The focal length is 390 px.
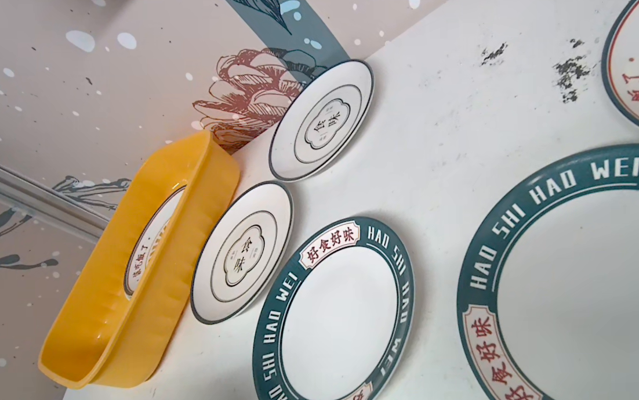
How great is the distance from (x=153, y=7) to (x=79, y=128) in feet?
0.881

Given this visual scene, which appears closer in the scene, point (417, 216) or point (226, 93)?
point (417, 216)

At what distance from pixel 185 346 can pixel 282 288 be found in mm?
182

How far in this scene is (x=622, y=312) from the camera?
0.625ft

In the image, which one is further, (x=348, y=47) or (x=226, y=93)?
(x=226, y=93)

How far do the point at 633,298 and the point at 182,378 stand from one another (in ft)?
1.511

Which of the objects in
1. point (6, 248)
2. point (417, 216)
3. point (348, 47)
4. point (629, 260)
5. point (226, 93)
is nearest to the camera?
point (629, 260)

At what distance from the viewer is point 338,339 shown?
332 mm

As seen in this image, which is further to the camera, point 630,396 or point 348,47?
point 348,47

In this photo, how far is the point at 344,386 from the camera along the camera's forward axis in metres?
0.301

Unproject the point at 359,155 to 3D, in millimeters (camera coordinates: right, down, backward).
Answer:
(49, -46, -451)

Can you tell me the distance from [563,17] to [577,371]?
297 mm

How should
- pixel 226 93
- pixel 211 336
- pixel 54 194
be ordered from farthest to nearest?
1. pixel 54 194
2. pixel 226 93
3. pixel 211 336

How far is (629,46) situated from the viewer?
26.2 cm

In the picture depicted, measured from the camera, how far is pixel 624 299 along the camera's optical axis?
192 mm

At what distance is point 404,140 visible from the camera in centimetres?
41.0

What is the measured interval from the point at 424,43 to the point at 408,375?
1.201ft

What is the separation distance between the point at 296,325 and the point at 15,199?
0.690m

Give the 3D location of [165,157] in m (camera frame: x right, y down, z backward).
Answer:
(-0.255, -0.065, -0.735)

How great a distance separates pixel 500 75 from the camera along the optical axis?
35.8 centimetres

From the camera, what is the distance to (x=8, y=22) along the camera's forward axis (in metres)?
0.613

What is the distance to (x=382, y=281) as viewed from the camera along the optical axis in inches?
12.91

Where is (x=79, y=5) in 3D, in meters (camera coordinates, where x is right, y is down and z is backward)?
(-0.300, -0.231, -0.585)
